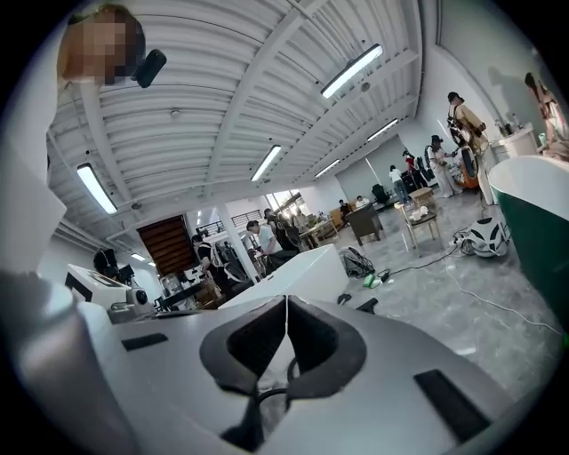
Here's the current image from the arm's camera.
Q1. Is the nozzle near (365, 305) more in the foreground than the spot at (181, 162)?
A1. Yes

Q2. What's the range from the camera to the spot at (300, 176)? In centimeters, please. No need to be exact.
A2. 477 cm

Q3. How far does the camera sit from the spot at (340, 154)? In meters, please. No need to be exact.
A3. 4.52 m

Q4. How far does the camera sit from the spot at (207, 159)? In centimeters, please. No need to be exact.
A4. 221 cm

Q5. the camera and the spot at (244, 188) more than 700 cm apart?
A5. No

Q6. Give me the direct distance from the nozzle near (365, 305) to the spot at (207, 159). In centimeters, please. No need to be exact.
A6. 327 cm

